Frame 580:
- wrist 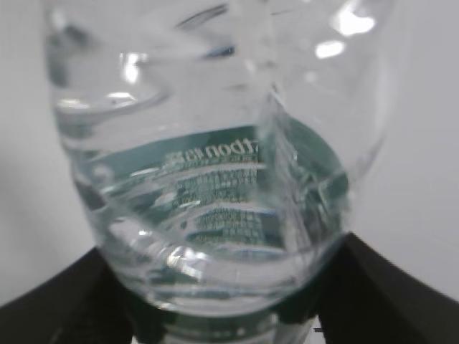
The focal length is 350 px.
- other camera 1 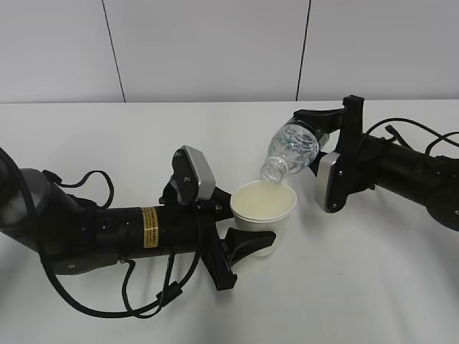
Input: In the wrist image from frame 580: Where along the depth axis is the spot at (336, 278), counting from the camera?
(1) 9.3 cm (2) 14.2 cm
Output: 1
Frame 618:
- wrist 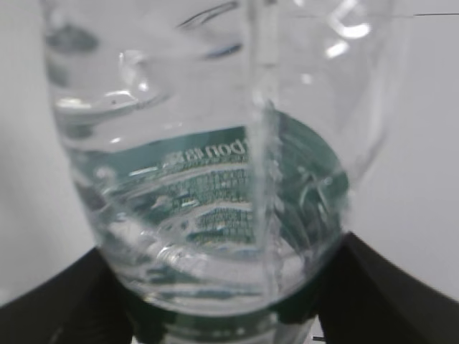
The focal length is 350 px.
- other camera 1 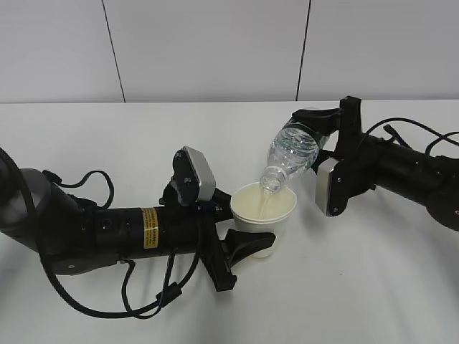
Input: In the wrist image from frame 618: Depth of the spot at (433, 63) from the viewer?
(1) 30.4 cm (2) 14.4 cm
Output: 1
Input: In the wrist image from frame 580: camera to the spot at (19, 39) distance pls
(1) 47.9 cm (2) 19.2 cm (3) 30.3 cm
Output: 2
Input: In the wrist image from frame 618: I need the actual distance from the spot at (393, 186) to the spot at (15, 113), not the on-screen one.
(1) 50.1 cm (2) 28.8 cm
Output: 2
